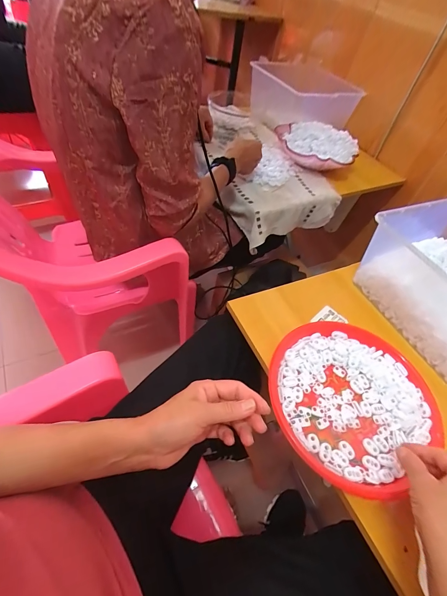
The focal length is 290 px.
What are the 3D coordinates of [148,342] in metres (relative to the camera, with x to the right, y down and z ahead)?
(-0.255, 0.153, 0.983)

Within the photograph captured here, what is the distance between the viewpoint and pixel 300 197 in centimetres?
74.3

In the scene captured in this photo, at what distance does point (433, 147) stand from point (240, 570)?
39.78 inches

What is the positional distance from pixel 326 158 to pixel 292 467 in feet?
2.61

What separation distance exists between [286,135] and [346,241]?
47.9 centimetres

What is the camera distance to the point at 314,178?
2.615ft

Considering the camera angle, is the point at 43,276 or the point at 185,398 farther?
the point at 43,276

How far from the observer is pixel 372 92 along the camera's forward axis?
3.055 feet

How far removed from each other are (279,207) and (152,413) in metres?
0.57

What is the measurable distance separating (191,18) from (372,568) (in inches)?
27.74

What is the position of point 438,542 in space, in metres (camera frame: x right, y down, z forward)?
(0.171, 0.195, 0.230)

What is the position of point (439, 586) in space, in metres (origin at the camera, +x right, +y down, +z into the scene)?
(0.161, 0.215, 0.215)

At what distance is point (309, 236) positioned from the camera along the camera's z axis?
1159 millimetres

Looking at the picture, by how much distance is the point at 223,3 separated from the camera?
3.230ft

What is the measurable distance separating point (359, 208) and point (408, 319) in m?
0.67

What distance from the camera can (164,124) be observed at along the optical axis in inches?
16.47

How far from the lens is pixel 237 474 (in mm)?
751

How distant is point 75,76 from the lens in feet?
1.23

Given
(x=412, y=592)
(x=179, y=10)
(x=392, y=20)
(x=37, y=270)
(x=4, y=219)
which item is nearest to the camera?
(x=412, y=592)

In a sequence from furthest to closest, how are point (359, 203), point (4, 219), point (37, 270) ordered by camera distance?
point (359, 203), point (4, 219), point (37, 270)

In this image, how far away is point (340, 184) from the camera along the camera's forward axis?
826 millimetres

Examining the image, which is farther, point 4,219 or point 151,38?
point 4,219

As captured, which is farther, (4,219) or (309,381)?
(4,219)
